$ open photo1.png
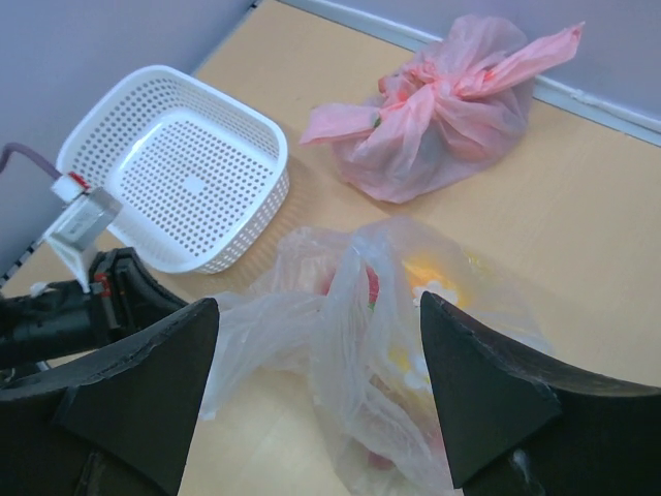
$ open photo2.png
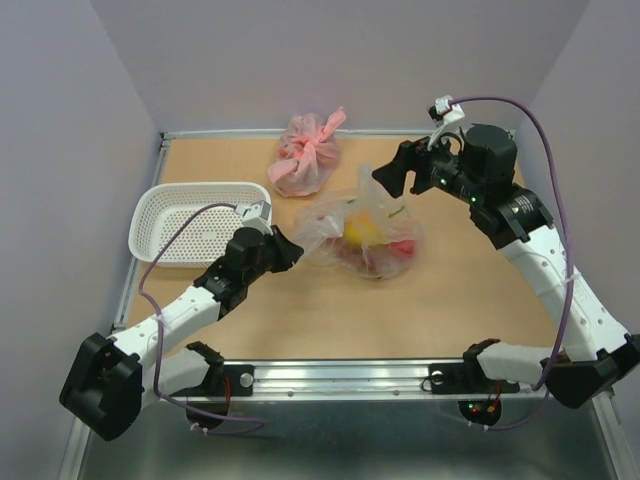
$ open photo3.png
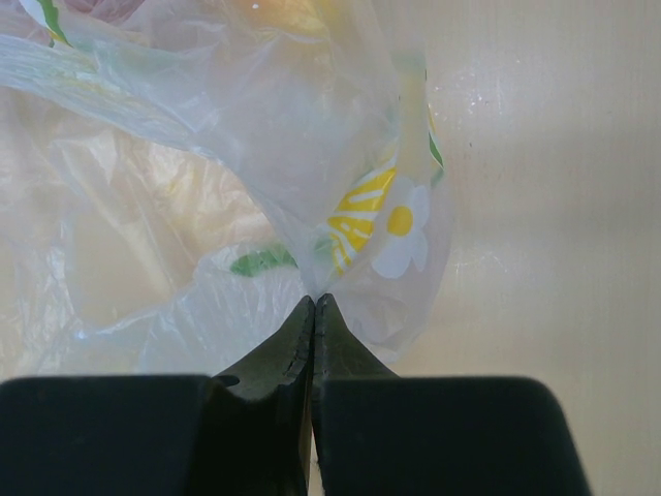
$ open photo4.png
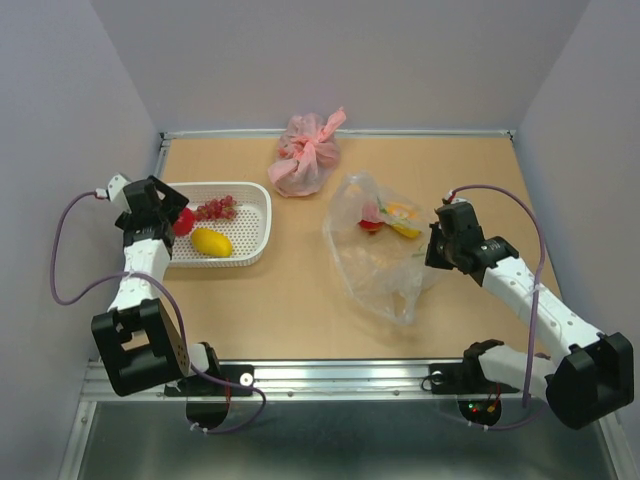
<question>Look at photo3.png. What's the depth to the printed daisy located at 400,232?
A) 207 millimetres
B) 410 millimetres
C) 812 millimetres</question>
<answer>A</answer>
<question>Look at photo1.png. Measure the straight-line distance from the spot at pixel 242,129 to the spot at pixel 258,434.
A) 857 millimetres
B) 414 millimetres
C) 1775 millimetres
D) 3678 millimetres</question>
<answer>B</answer>
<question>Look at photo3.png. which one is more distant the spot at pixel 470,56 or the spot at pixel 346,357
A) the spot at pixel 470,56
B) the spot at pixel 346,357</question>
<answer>A</answer>
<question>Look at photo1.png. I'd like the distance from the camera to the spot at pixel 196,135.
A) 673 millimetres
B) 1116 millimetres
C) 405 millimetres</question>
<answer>A</answer>
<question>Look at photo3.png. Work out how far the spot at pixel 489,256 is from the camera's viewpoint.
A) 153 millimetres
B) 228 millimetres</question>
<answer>B</answer>
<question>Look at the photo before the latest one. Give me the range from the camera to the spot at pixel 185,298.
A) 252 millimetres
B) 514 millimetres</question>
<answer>A</answer>
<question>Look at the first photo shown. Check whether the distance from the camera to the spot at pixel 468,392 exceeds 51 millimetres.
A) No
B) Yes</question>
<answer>B</answer>
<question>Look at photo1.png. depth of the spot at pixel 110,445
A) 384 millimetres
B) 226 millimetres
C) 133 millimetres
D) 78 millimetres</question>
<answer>D</answer>
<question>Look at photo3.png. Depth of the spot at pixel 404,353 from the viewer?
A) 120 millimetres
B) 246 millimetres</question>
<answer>B</answer>
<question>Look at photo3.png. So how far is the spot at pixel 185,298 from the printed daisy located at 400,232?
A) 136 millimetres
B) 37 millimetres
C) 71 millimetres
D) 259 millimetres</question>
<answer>A</answer>
